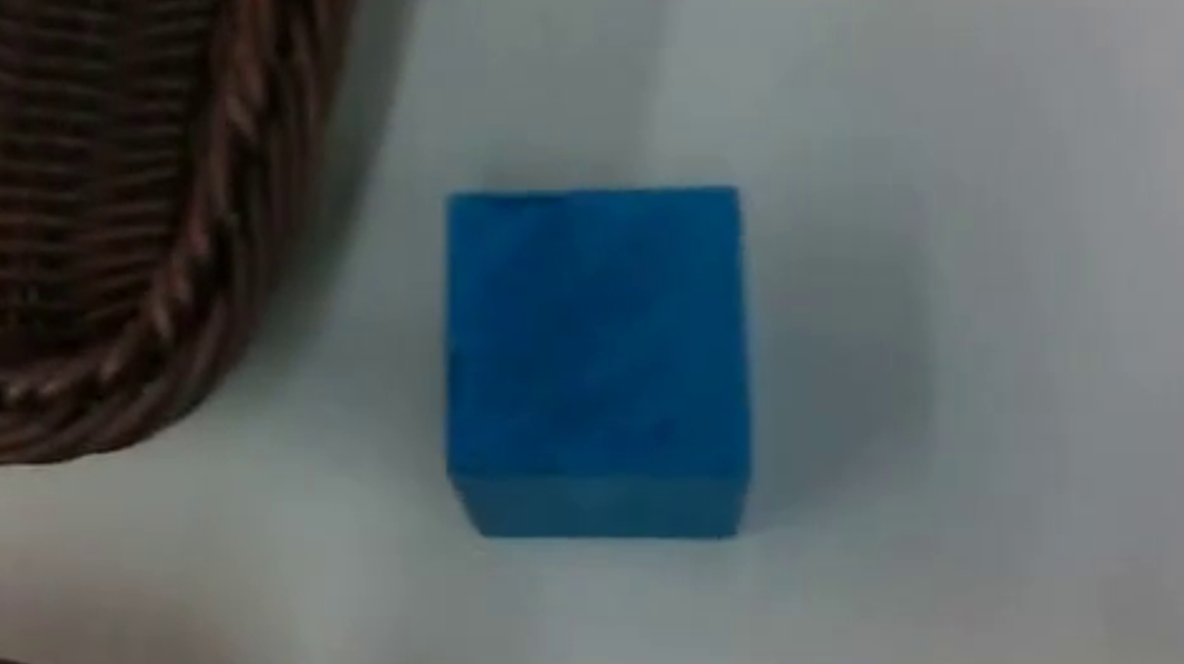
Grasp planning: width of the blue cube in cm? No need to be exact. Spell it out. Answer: five centimetres
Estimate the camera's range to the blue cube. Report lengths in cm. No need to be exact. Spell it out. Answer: twenty-five centimetres
